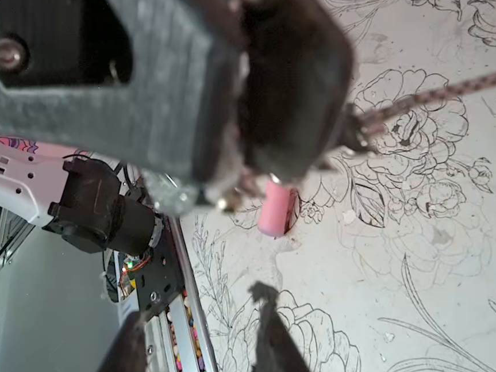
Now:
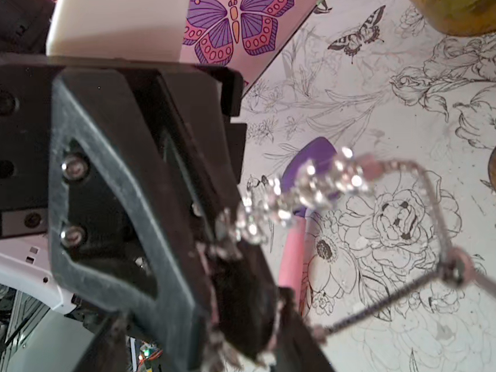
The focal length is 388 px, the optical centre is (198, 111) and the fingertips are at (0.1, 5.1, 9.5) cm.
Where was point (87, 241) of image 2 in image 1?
[29, 65]
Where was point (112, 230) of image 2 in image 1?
[67, 53]
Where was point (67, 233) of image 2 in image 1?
out of view
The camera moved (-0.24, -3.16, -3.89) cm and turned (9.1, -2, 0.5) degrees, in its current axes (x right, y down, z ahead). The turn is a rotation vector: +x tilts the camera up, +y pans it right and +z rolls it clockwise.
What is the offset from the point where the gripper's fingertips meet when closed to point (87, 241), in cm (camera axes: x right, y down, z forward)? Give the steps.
In image 1: (29, 65)
Lens distortion: small, but non-square pixels can throw off triangulation
Estimated depth ~ 12.2 cm
Right of the camera ~ -3.5 cm
Down from the camera ~ 3.8 cm
Offset = (right, down, depth) - fingertips = (-3.5, 3.8, 12.2) - (0.1, 5.1, 9.5) = (-3.6, -1.3, 2.7) cm
Between the fingers? no
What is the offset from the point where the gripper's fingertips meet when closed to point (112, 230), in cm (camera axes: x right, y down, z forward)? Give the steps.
In image 1: (67, 53)
Lens distortion: small, but non-square pixels can throw off triangulation
Estimated depth ~ 12.3 cm
Right of the camera ~ -2.7 cm
Down from the camera ~ 3.5 cm
Offset = (right, down, depth) - fingertips = (-2.7, 3.5, 12.3) - (0.1, 5.1, 9.5) = (-2.8, -1.6, 2.8) cm
Between the fingers? no
